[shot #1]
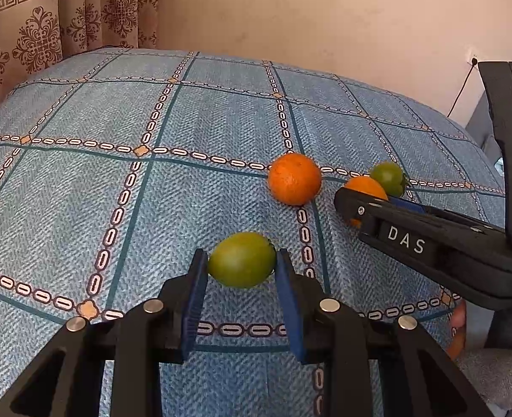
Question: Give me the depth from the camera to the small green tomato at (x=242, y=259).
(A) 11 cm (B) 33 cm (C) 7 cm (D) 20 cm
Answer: (A)

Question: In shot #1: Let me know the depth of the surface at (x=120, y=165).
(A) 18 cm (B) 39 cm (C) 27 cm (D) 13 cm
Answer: (A)

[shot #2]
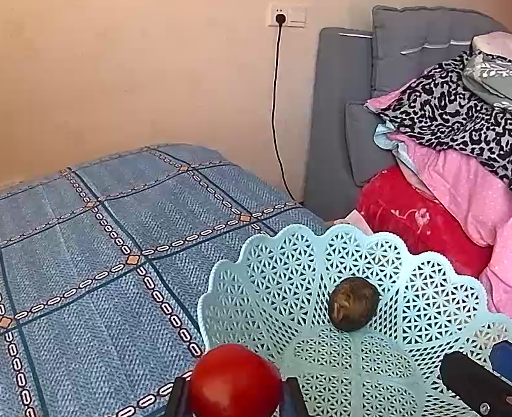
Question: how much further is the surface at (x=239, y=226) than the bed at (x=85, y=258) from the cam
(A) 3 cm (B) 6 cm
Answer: (B)

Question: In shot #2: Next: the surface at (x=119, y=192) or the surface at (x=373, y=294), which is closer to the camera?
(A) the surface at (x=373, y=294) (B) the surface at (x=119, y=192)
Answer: (A)

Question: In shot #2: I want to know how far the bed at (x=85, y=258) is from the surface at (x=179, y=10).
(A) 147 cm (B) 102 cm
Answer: (B)

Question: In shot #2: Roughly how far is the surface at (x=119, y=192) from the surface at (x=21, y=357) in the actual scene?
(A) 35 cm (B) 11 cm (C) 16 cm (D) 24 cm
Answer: (D)

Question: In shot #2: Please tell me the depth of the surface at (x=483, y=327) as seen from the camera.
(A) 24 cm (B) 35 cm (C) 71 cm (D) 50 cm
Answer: (A)

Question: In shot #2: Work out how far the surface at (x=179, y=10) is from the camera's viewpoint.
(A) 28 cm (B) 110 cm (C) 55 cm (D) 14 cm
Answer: (B)

